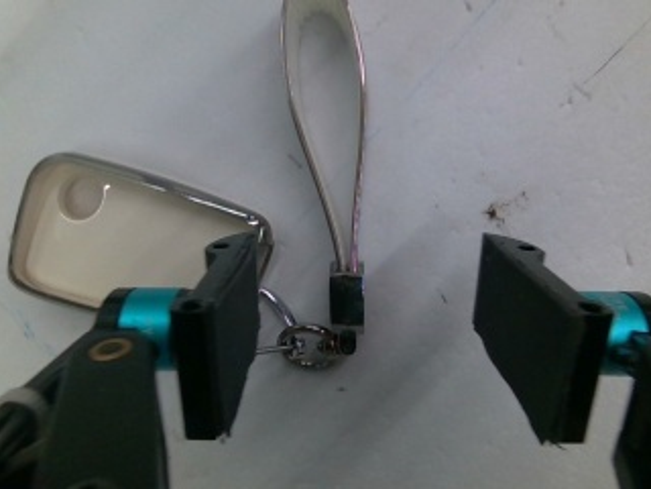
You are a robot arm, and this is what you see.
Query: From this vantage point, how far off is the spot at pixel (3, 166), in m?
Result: About 0.13 m.
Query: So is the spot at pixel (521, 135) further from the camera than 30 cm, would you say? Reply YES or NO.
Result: NO.
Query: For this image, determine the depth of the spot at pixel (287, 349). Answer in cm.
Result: About 12 cm.
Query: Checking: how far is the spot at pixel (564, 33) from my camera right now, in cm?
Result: About 12 cm.
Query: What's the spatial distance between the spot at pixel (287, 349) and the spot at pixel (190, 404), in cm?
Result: About 5 cm.
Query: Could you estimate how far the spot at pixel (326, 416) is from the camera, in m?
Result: About 0.13 m.
